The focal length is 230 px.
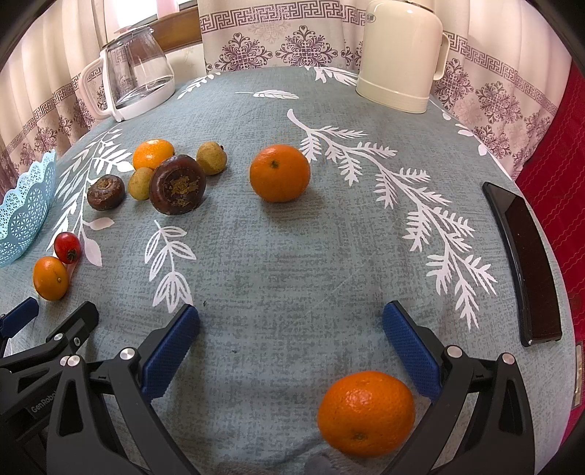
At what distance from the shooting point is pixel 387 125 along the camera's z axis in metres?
0.22

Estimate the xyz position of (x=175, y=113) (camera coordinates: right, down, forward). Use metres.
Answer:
(-0.174, -0.194, 0.269)

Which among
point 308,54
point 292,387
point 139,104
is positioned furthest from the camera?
point 308,54

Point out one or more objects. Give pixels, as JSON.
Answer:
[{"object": "orange", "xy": [365, 413]}, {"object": "black phone", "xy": [521, 263]}]

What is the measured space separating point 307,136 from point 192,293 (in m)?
0.17

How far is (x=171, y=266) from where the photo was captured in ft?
0.41

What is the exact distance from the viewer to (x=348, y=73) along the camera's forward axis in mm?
354

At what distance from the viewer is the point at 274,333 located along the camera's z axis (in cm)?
10.3

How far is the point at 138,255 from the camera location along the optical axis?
0.13 m

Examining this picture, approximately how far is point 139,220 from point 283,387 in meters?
0.16

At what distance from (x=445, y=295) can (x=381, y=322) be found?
0.153 ft

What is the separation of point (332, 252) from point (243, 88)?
32.8 centimetres

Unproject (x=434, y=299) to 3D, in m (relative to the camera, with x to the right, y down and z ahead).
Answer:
(0.082, 0.033, 0.107)

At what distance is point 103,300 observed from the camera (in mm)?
109

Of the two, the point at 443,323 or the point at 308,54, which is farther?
the point at 308,54

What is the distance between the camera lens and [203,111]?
25.5 centimetres

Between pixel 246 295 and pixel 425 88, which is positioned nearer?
pixel 246 295

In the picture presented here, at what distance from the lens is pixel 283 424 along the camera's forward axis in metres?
0.08
